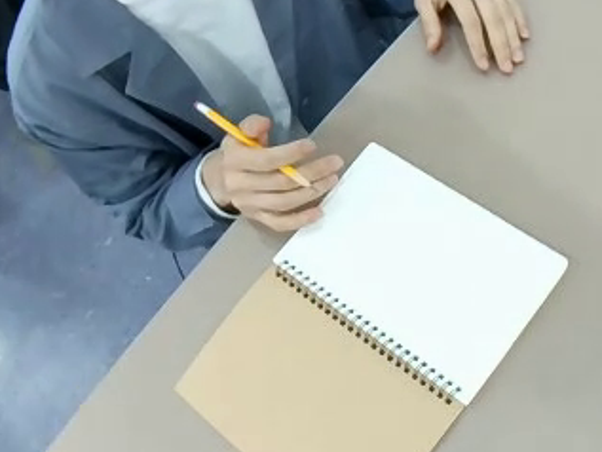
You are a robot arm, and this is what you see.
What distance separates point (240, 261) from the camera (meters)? 0.615 m
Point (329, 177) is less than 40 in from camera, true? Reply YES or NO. YES
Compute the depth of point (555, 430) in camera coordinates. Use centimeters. 47.3 cm
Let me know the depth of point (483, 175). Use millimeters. 573 mm
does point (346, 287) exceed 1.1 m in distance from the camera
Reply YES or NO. NO
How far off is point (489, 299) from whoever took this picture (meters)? 0.527 m
